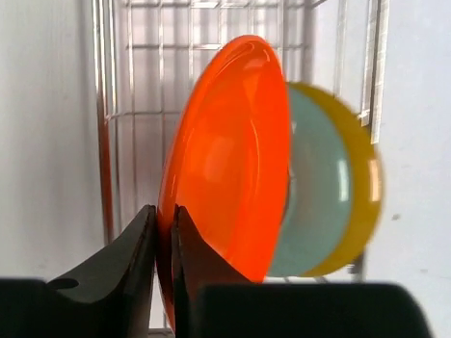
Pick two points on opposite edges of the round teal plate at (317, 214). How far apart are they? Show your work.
Real size ≈ 11.1 cm
Opposite edges: (306, 272), (323, 111)
Size in the image = √((323 − 306)² + (272 − 111)²) = 162 px
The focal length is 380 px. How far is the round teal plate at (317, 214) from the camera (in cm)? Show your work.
Depth = focal length × real size ÷ size in the image = 380 × 11.1 ÷ 162 = 26.0 cm
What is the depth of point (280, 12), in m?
0.353
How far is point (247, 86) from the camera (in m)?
0.185
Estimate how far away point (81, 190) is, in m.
0.385
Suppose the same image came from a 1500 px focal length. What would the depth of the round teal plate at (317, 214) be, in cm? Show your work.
Depth = focal length × real size ÷ size in the image = 1500 × 11.1 ÷ 162 = 102.8 cm
